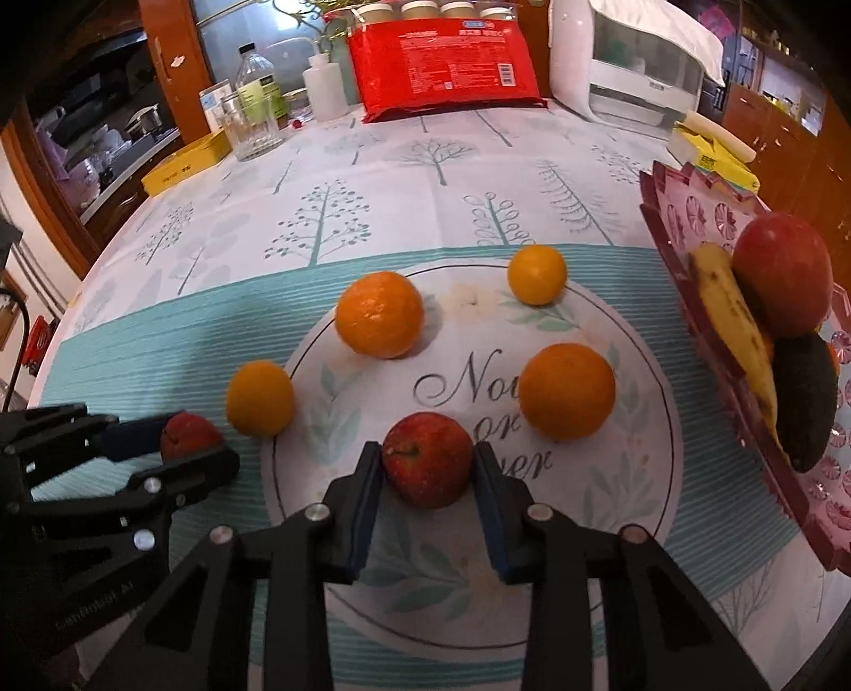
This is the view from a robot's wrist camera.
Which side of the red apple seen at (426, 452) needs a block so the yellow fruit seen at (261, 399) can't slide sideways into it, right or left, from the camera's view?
left
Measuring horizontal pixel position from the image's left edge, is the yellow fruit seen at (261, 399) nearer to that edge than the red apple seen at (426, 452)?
yes
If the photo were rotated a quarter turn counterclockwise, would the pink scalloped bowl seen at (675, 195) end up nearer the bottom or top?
top
